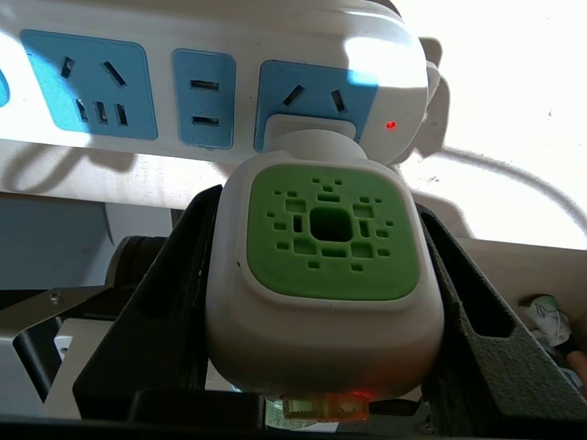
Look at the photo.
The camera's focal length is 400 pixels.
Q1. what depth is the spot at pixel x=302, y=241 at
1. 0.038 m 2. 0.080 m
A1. 2

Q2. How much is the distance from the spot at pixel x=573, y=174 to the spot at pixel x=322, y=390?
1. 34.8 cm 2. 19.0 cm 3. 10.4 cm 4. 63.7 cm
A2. 2

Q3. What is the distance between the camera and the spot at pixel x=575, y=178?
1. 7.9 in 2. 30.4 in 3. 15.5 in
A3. 1

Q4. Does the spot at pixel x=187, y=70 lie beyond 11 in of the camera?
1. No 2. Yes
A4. 1

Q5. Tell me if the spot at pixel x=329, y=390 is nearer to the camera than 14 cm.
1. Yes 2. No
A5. 1

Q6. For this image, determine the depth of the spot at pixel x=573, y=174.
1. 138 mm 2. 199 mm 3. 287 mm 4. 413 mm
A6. 2

